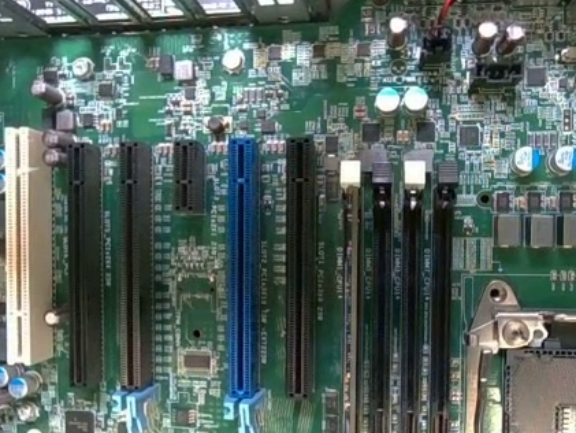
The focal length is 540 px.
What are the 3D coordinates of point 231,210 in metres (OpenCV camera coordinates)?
(-0.019, -0.002, 0.191)

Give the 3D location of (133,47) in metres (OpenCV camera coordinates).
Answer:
(-0.058, -0.063, 0.209)

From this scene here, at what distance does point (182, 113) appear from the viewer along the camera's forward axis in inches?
8.04

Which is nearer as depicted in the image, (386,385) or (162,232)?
(386,385)

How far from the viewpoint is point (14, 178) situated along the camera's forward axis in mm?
198

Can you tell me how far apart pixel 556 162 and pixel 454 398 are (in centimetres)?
8.6

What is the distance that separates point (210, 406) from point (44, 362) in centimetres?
6.9

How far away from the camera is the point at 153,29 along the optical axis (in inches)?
8.26

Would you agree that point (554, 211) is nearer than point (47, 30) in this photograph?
Yes

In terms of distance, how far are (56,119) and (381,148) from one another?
0.123 meters

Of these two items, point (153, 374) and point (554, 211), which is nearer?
point (554, 211)

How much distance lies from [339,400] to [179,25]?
0.490 ft

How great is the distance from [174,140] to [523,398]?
0.506 ft

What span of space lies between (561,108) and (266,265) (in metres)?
0.115

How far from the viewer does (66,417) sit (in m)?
0.206

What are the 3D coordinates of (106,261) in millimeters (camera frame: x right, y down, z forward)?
(-69, 17, 206)

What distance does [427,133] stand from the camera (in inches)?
7.40

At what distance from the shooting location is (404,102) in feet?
0.598

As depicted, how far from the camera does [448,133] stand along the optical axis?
0.187 meters

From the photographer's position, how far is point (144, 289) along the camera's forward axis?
20.0 centimetres

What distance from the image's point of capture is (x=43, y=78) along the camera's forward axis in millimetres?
214
